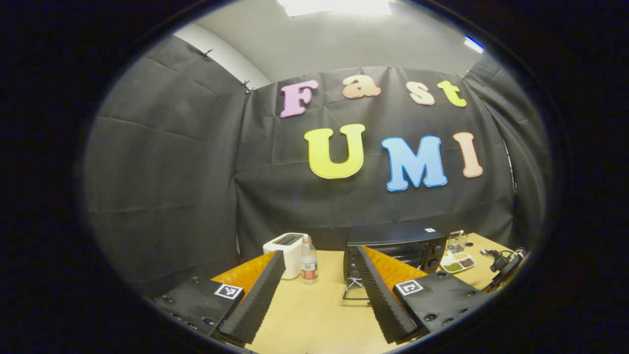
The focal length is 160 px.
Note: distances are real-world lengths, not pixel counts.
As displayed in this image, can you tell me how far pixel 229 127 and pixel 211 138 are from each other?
21.2cm

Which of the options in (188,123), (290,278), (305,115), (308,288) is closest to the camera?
(308,288)

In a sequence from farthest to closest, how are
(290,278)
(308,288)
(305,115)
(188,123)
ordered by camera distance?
(305,115)
(188,123)
(290,278)
(308,288)

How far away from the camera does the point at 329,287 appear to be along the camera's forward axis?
1.552ft

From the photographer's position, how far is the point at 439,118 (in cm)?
72.2

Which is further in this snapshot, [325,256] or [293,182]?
[293,182]

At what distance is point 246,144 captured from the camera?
1054mm

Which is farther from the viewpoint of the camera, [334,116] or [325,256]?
[334,116]

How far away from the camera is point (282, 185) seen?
0.941 meters

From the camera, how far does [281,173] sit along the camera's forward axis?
958 millimetres

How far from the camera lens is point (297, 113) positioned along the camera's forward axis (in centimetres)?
104.9

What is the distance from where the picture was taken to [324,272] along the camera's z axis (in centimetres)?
60.5

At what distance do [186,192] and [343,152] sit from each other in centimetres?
92.5

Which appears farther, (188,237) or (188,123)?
(188,123)

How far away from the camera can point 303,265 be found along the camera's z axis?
0.502 m

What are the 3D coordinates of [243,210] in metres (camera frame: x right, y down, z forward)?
(-0.479, 0.235, 0.969)

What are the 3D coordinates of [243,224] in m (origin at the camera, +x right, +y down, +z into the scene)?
(-0.499, 0.352, 0.981)

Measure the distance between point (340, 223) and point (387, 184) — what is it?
0.355 m

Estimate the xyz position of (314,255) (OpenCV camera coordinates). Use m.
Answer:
(0.000, 0.314, 0.513)

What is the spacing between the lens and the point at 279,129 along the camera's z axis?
3.450 feet

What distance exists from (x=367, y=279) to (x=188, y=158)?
99.4 centimetres

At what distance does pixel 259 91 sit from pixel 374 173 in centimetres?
133.1

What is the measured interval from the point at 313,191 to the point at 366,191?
29.4 centimetres
